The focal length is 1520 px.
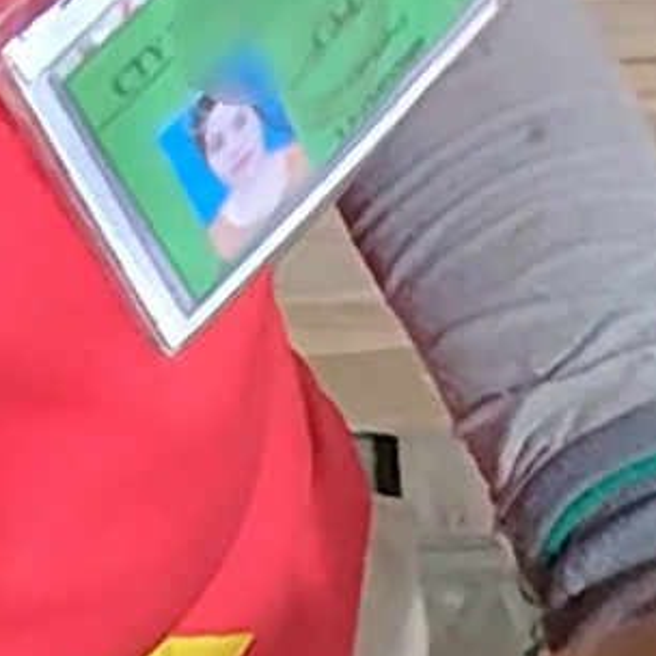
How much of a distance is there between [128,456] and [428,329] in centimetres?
11.9

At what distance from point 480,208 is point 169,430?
0.114 m

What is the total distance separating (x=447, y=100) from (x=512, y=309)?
55 millimetres

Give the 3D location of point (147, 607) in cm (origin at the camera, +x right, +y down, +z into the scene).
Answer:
(-3.1, 4.7, 26.0)

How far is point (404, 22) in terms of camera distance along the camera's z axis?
10.55 inches

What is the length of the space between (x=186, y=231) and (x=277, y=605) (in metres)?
0.187

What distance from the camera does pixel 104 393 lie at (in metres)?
0.239

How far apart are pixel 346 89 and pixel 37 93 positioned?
6.5 centimetres

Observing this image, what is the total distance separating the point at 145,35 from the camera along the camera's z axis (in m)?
0.226

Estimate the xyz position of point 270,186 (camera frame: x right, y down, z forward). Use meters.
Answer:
(-0.010, -0.024, 0.256)

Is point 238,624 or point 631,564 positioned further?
point 238,624

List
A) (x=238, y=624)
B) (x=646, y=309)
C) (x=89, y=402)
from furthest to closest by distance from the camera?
1. (x=238, y=624)
2. (x=646, y=309)
3. (x=89, y=402)

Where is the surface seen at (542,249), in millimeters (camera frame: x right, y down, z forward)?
(46, -17, 324)

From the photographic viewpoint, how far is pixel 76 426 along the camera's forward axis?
0.236 m

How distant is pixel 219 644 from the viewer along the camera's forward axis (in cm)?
37.0

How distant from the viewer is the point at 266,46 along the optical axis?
0.245 meters

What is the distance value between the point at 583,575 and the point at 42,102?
0.138m

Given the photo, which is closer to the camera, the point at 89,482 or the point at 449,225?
the point at 89,482

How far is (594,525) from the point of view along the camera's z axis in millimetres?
289

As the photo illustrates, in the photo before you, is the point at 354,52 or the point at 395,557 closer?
the point at 354,52

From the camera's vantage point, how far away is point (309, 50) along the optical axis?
0.254m

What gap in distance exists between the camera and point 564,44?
0.354 metres

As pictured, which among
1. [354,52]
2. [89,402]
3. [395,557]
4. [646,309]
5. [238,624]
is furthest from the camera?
[395,557]
